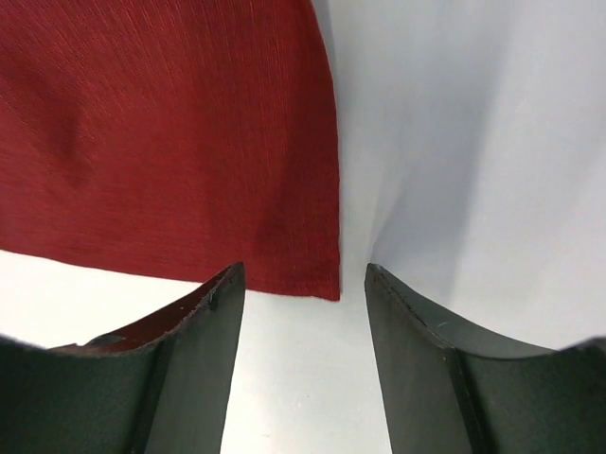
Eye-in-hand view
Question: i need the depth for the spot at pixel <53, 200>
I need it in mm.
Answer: Somewhere near 187 millimeters.

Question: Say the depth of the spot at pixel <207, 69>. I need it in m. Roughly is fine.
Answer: About 0.13 meters from the camera.

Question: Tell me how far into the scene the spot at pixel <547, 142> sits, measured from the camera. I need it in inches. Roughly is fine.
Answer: 5 inches or so.

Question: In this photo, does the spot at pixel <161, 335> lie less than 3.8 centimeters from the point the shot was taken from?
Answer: No

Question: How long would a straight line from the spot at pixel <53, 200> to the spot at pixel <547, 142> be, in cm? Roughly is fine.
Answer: 22 centimeters

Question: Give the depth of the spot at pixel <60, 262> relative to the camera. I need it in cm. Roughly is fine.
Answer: 21 centimeters or so.

